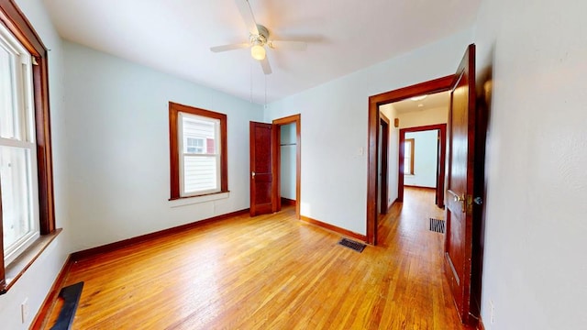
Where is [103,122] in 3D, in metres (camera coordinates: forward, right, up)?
(2.29, -2.40, 0.54)

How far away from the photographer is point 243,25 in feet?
5.83

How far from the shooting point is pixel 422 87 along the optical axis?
2.11 m

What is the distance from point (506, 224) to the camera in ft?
3.28

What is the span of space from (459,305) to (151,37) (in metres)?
3.79

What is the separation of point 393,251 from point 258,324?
6.14ft

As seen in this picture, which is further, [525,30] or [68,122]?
[68,122]

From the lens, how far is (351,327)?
1.32 meters

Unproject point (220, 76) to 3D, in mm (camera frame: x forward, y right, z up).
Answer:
(2848, -1143, 1387)

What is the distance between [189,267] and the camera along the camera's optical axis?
2031 mm

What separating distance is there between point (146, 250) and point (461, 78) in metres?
3.87

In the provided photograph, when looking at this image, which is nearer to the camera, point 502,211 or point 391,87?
point 502,211

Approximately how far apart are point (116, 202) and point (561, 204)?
3.75 meters

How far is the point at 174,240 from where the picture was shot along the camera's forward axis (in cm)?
268

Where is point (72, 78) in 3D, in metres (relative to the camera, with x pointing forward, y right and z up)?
(2.10, -2.55, 1.00)

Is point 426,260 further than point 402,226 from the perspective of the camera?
No

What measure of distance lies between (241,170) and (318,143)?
5.85ft

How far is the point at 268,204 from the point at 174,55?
299 cm

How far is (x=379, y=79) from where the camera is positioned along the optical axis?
246 cm

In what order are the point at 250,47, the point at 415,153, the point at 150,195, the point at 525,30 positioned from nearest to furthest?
the point at 525,30 < the point at 250,47 < the point at 150,195 < the point at 415,153

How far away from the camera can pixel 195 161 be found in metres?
3.27

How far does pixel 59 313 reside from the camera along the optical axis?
1406 mm

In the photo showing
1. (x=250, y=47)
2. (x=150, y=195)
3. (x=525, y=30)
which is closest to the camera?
(x=525, y=30)
